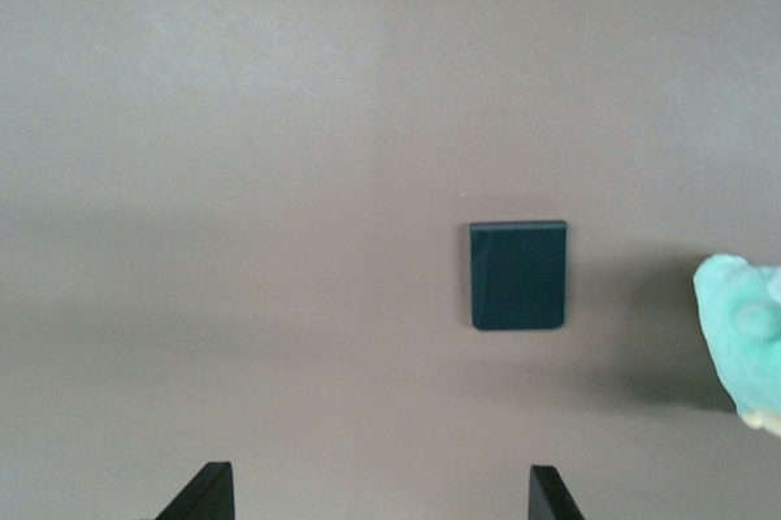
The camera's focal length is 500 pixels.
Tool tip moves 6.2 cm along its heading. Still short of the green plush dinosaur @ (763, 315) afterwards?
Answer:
Yes.
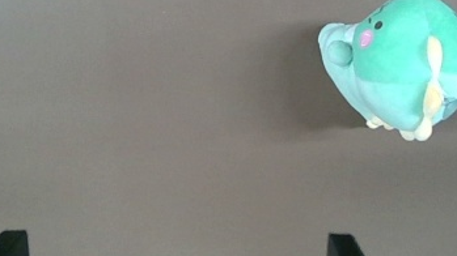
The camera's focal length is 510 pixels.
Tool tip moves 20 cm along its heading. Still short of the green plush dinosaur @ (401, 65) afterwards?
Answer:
Yes.
